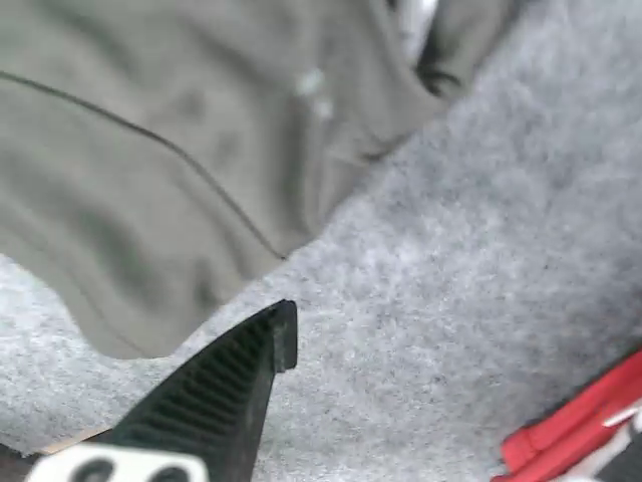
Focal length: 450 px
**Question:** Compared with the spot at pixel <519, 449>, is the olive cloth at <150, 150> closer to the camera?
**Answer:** Yep.

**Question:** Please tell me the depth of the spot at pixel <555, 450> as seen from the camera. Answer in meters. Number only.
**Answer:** 0.177

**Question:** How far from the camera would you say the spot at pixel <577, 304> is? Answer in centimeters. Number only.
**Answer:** 16.6

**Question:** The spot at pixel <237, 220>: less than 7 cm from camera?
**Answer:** Nope.

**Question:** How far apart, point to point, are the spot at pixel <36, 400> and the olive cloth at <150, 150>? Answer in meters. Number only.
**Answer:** 0.145

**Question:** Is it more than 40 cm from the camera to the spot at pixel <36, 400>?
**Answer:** Nope.

